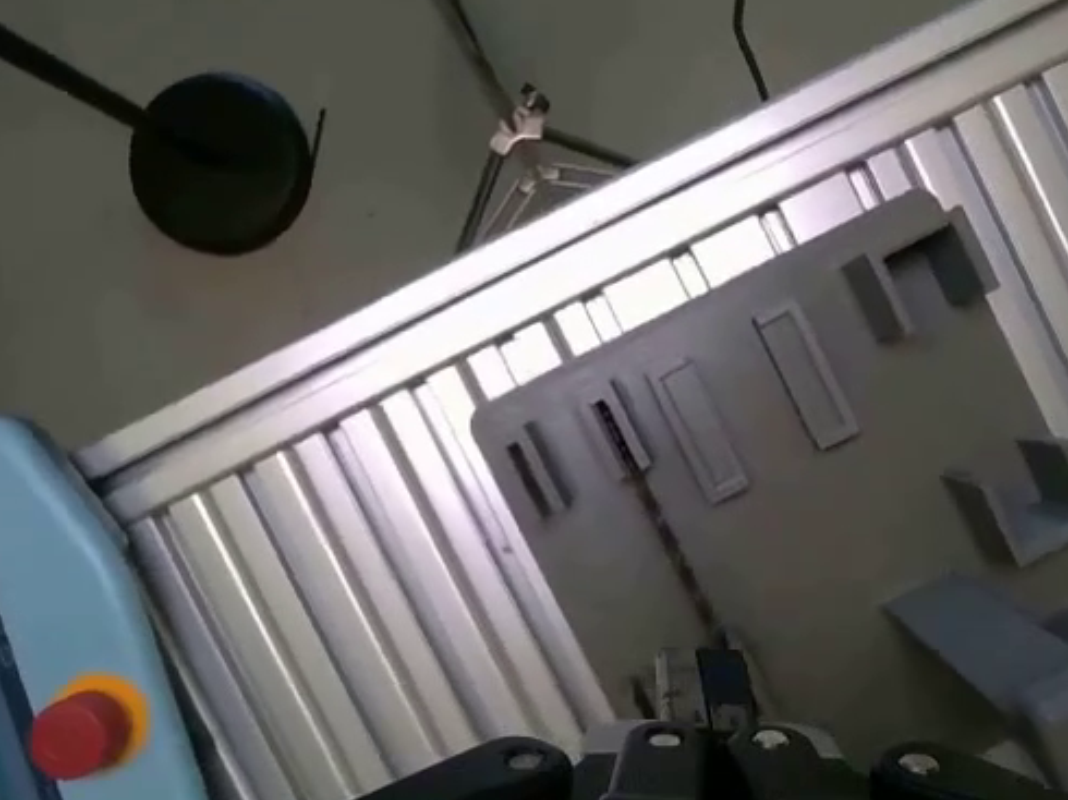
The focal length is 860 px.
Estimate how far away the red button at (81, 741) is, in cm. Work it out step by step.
True span: about 2.8 cm
Edge pixels: (67, 699), (92, 773)
Apparent span = sqrt((92 - 67)^2 + (773 - 699)^2) = 78 px
Distance = focal length * true span / apparent span = 860 * 2.8 / 78 = 30.9 cm
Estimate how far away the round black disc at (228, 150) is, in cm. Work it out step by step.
True span: about 23.0 cm
Edge pixels: (179, 242), (263, 87)
Apparent span = sqrt((263 - 179)^2 + (242 - 87)^2) = 176 px
Distance = focal length * true span / apparent span = 860 * 23.0 / 176 = 112.4 cm
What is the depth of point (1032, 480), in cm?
34.2
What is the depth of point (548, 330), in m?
0.35
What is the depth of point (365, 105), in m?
1.14
